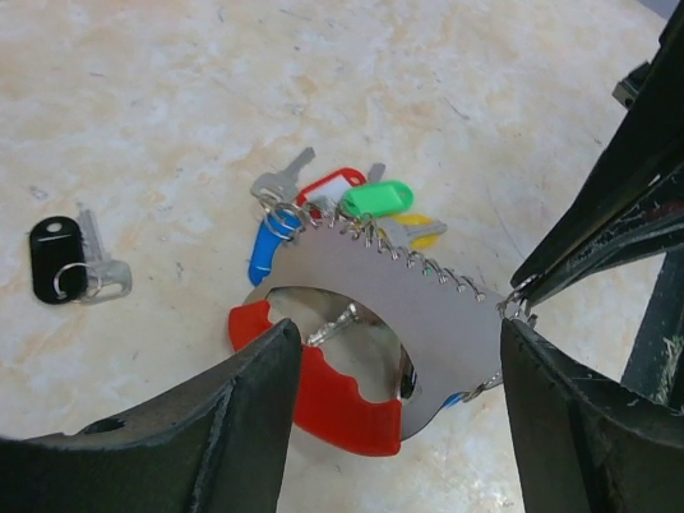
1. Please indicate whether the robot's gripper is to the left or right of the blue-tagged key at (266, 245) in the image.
right
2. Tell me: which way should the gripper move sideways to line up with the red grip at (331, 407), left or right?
left
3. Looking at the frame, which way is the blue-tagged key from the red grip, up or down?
up
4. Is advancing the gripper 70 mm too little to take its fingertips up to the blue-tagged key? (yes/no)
yes
